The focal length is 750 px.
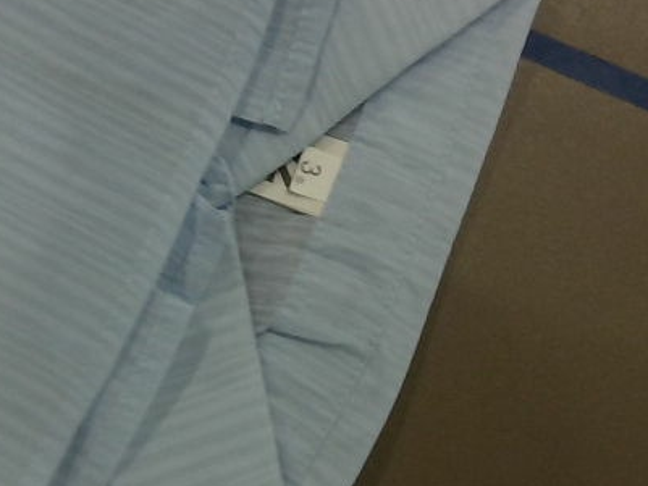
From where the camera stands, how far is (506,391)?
0.226 metres

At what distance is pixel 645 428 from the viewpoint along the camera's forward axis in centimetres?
22.9

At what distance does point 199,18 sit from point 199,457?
130 mm

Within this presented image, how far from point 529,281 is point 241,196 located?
9.2cm

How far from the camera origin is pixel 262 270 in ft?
0.732

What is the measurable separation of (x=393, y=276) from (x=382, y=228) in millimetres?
15

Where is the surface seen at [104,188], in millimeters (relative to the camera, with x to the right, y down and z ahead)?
(-64, -16, 218)

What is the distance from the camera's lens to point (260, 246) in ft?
0.736

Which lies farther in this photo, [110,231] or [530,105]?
[530,105]

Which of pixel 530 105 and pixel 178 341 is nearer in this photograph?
pixel 178 341

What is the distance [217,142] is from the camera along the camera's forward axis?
22.3 cm

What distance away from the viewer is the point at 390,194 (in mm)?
228

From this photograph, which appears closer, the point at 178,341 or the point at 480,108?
the point at 178,341

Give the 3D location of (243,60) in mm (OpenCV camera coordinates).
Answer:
(-24, -55, 228)

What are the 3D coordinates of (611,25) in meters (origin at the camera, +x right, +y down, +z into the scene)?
(0.092, -0.070, 0.243)

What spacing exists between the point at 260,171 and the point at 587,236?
103mm

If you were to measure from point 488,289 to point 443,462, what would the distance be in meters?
0.054

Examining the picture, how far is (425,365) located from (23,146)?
0.135 m

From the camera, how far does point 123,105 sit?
22.2 cm

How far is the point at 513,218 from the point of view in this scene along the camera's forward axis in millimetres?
232

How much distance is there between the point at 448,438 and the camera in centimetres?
22.2
